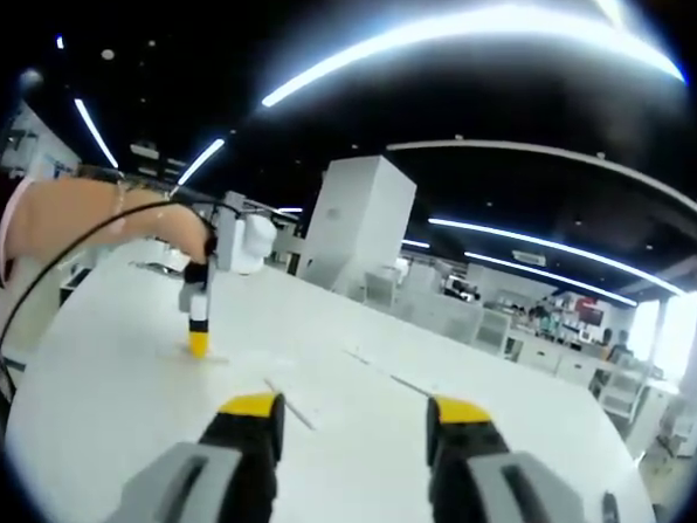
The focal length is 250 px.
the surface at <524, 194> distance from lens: 280.5cm
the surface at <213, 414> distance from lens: 18.0cm
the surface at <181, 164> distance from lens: 457.9cm
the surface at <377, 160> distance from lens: 317.2cm
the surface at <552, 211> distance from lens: 271.8cm
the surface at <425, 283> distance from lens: 249.1cm
